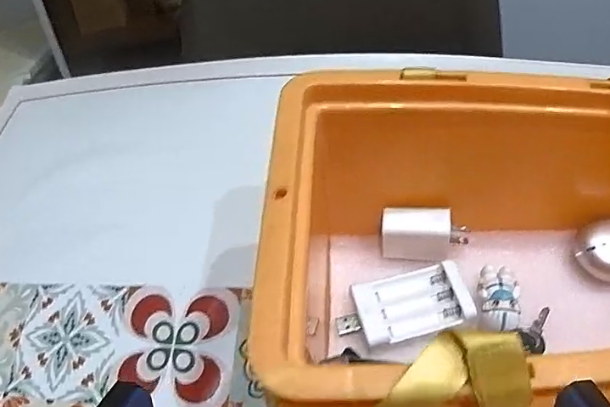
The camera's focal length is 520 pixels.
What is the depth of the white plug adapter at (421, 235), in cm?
36.6
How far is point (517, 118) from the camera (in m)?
0.300
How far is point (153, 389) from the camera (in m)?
0.329
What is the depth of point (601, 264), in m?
0.347
